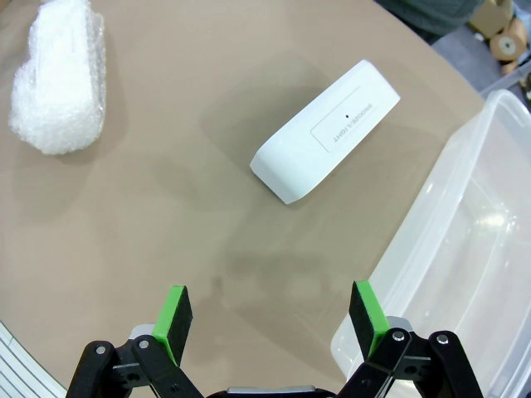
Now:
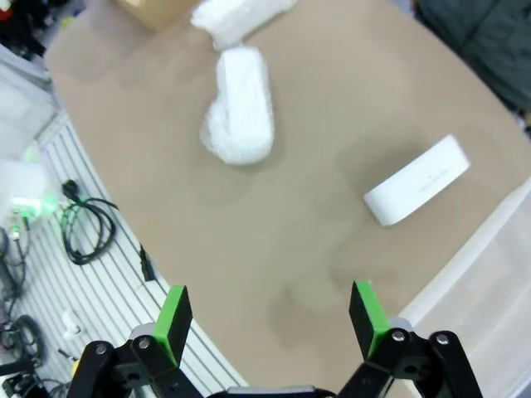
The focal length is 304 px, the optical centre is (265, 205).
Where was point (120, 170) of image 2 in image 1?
out of view
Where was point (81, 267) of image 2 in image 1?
out of view
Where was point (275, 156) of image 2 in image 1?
[116, 133]
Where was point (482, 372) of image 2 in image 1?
hidden
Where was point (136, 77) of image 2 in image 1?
out of view
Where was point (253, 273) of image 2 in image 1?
[114, 309]
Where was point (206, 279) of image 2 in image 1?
[58, 328]
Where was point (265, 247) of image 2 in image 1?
[121, 269]
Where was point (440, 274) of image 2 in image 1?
[384, 257]
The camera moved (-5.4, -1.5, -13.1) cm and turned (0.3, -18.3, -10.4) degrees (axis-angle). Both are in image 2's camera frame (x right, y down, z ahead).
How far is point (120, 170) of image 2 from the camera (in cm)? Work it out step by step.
In image 1: out of view, so can't triangulate
Depth by eye ≈ 45.9 cm
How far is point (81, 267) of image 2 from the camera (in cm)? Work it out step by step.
In image 1: out of view, so can't triangulate
Depth by eye ≈ 59.5 cm
